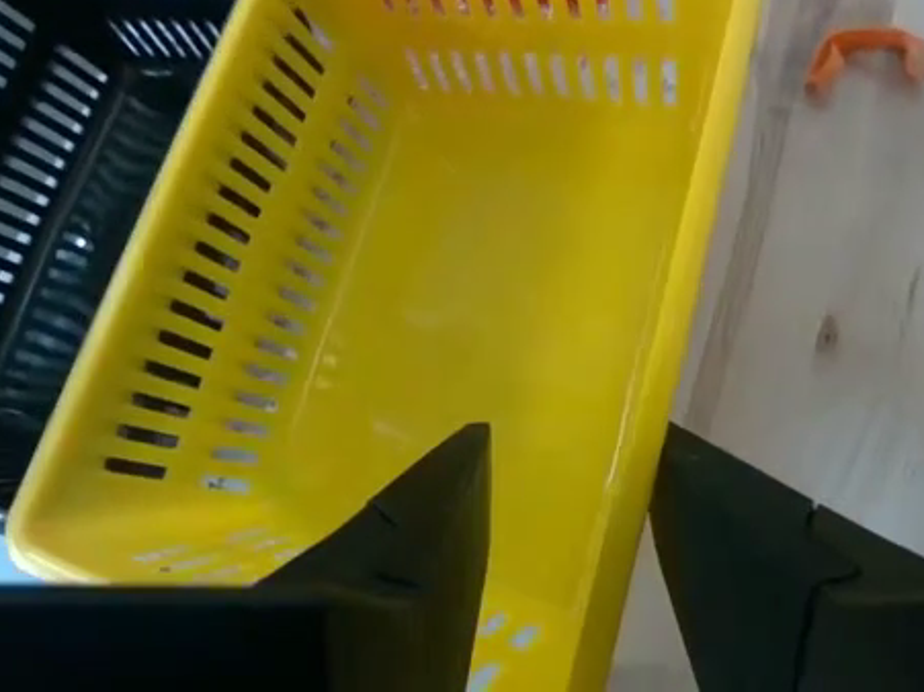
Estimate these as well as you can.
is the gripper left of the black basket @ column 19, row 130? Yes or no?
no
Would 200mm of travel straight ahead put the fingertips further forward than the black basket @ column 19, row 130? Yes or no?
yes
